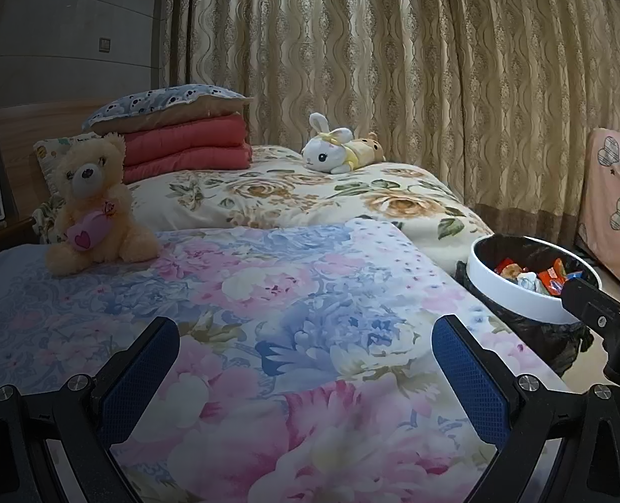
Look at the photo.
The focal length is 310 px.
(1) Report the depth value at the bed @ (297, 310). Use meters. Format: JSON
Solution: {"estimate_m": 0.321}
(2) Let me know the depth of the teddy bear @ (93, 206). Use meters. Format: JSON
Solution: {"estimate_m": 0.377}
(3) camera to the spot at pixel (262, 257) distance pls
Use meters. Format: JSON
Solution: {"estimate_m": 0.447}
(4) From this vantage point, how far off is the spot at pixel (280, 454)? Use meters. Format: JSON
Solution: {"estimate_m": 0.165}
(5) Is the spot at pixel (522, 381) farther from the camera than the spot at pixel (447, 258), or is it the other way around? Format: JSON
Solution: {"estimate": "spot at pixel (447, 258)"}
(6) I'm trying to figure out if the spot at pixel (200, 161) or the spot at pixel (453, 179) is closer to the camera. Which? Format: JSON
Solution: {"estimate": "spot at pixel (200, 161)"}
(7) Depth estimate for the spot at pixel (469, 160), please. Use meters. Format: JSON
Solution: {"estimate_m": 1.502}
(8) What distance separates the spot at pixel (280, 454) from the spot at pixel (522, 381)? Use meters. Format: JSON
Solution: {"estimate_m": 0.155}
